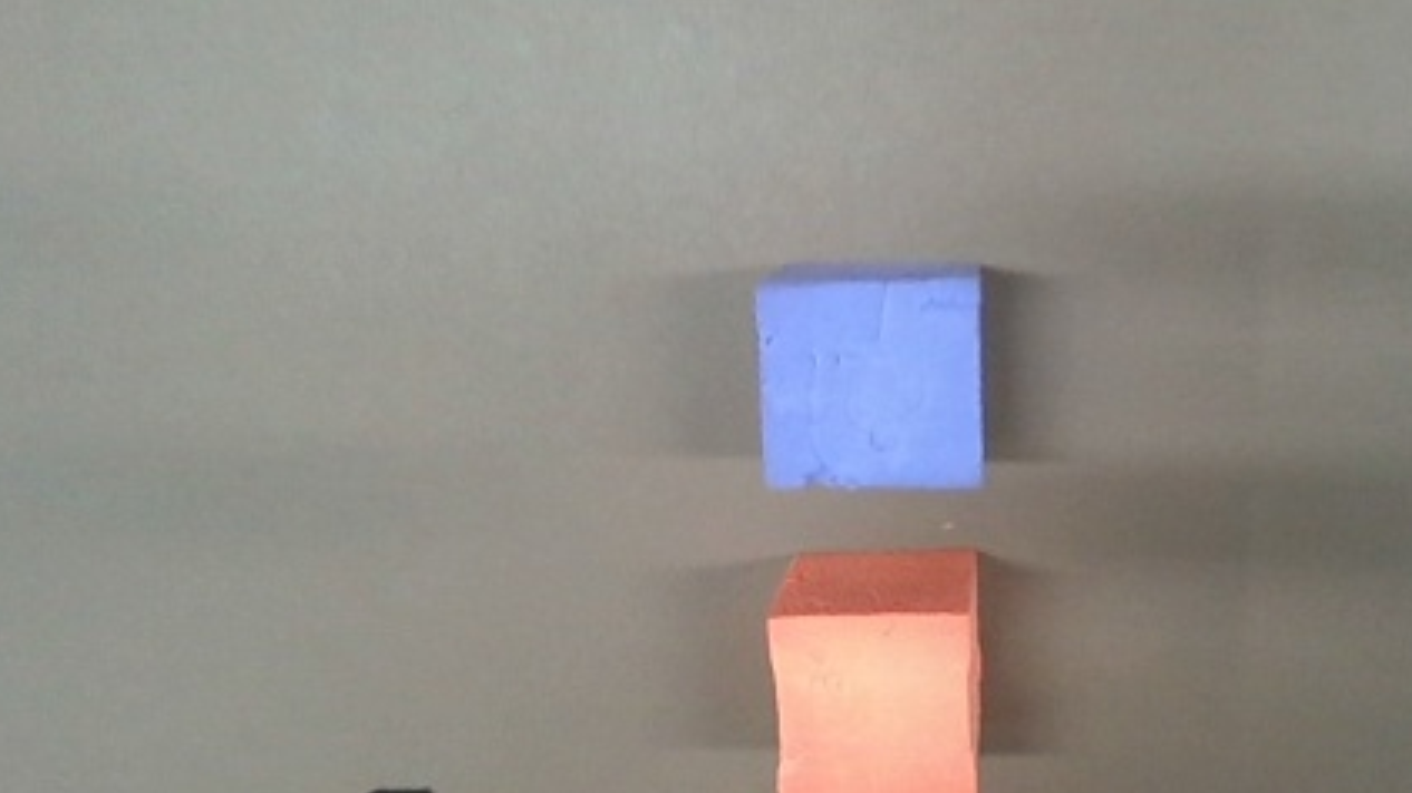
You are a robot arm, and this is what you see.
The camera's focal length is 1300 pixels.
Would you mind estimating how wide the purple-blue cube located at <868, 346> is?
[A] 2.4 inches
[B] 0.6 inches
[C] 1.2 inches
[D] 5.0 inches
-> [A] 2.4 inches
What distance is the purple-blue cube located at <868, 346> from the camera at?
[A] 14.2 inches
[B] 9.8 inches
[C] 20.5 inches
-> [A] 14.2 inches
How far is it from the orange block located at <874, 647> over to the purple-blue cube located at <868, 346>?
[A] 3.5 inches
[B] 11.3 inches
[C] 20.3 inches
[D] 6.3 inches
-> [A] 3.5 inches
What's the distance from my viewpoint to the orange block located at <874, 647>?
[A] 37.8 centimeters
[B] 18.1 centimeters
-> [A] 37.8 centimeters
